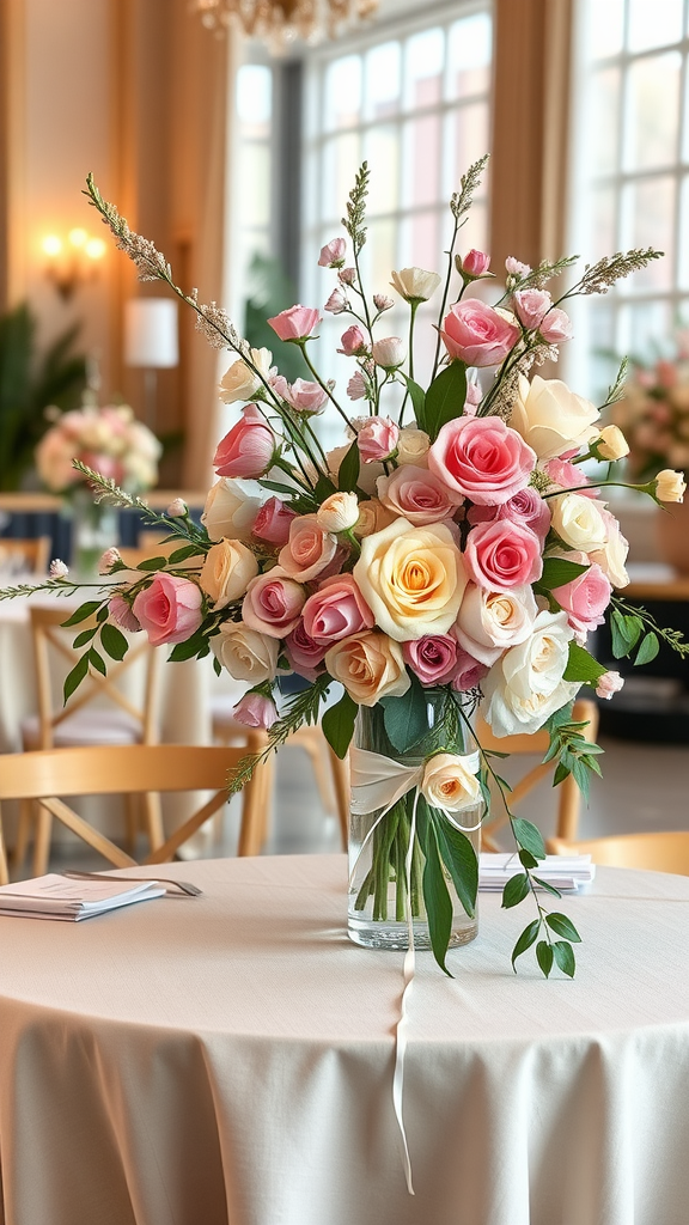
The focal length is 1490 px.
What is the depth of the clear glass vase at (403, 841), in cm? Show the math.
Edge pixels: (428, 691), (419, 949)
Real span ~ 29.2 cm
Apparent span = sqrt((428 - 419)**2 + (949 - 691)**2) = 258 px
Distance from the camera = focal length * real span / apparent span = 1490 * 29.2 / 258 = 168.6 cm
